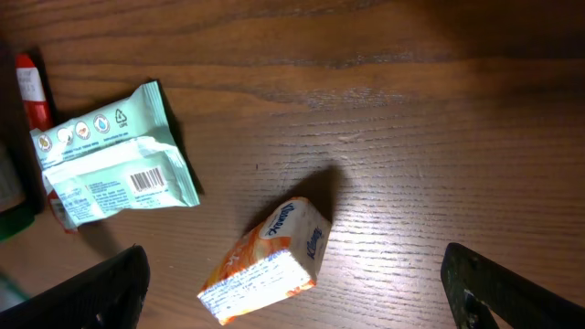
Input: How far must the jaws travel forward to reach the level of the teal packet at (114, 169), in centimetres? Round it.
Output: 11 cm
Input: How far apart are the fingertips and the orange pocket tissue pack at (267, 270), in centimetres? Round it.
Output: 5 cm
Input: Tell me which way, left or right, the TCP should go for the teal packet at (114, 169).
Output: left
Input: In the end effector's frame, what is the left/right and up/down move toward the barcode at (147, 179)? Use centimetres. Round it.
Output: 10 cm left, 2 cm down
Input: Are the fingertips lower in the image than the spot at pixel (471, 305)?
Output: no
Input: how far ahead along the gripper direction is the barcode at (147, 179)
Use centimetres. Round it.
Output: 11 cm
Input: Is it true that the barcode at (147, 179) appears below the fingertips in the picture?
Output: no
